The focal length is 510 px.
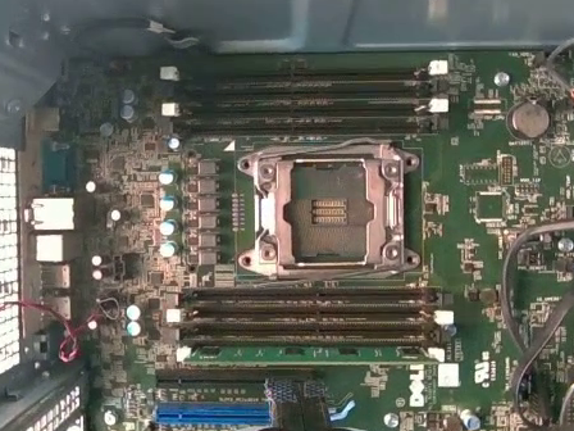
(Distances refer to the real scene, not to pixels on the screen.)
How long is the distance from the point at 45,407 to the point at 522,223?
273 mm

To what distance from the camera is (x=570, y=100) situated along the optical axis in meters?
0.282

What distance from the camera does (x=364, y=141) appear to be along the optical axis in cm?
28.7

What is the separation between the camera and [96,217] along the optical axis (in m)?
0.296

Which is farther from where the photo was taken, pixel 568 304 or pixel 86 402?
pixel 86 402

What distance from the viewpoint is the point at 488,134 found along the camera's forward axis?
0.946ft

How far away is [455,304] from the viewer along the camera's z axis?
29.2 cm

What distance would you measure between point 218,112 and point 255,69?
0.033 metres

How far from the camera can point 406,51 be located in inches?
11.21

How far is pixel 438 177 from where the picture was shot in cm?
29.0

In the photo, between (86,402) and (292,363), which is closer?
(292,363)

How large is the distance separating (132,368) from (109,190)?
10.7cm

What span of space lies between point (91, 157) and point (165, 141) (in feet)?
0.150

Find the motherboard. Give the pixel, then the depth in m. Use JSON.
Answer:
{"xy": [481, 275], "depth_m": 0.291}

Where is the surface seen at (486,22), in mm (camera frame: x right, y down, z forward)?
(98, -95, 248)

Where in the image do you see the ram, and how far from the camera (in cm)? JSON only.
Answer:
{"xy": [308, 353], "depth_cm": 28.1}

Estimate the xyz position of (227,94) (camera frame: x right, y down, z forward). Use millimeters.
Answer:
(-35, -70, 290)

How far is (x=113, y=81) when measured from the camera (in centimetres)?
29.3
